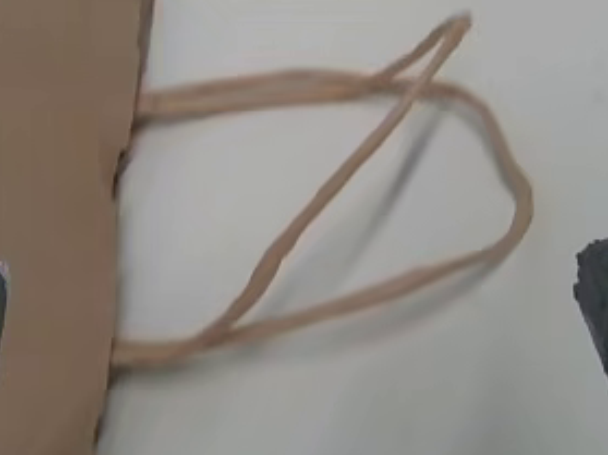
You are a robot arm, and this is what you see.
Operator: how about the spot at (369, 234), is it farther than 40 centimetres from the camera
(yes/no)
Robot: no
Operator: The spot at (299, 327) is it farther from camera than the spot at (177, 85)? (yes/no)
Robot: no
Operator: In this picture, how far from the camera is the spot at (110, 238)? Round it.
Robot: 19 centimetres
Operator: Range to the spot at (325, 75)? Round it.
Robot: 23 centimetres
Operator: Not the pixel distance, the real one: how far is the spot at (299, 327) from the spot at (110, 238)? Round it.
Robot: 5 centimetres
